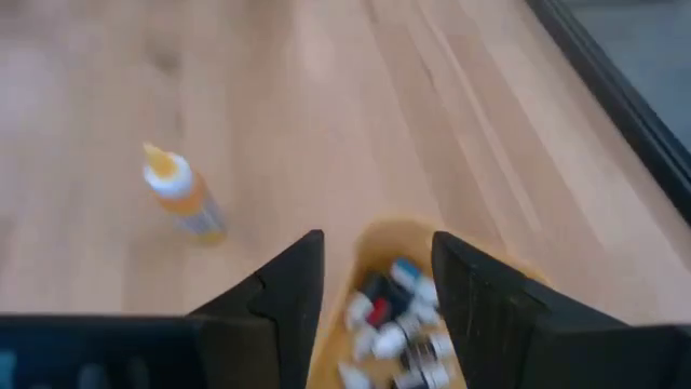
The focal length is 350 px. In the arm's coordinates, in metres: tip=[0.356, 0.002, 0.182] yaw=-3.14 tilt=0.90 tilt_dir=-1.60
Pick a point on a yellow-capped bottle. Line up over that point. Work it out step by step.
Yellow-capped bottle: at (176, 183)
Going straight down, the gripper lands at: (347, 342)
Gap right in the image ≈ -0.119 m
Gap up in the image ≈ 0.085 m
Image right, in the arm's axes = (cos(yaw), sin(yaw)) = (cos(-3.14), sin(-3.14)) = (-1.000, -0.002)
Image up, in the arm's axes = (-sin(yaw), cos(yaw)) = (0.002, -1.000)
Move = gap right × image right + gap up × image up = -0.119 × (-1.000, -0.002) + 0.085 × (0.002, -1.000) = (0.119, -0.085) m
Goal = tip + move = (0.356, 0.002) + (0.119, -0.085) = (0.475, -0.083) m
Length of the move = √(0.119² + (-0.085)²) = 0.146 m
Lined up to begin with (within 0.02 m)? 0.146 ≥ 0.02, so no
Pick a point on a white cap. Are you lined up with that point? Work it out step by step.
White cap: at (349, 371)
Going straight down, the gripper lands at: (347, 342)
Gap right in the image ≈ 0.001 m
Gap up in the image ≈ -0.020 m
Image right, in the arm's axes = (cos(yaw), sin(yaw)) = (cos(-3.14), sin(-3.14)) = (-1.000, -0.002)
Image up, in the arm's axes = (-sin(yaw), cos(yaw)) = (0.002, -1.000)
Move = gap right × image right + gap up × image up = 0.001 × (-1.000, -0.002) + (-0.020) × (0.002, -1.000) = (-0.001, 0.020) m
Goal = tip + move = (0.356, 0.002) + (-0.001, 0.020) = (0.355, 0.022) m
Length of the move = √((-0.001)² + 0.020²) = 0.02002 m
Lined up (within 0.02 m)? 0.02002 ≥ 0.02, so no
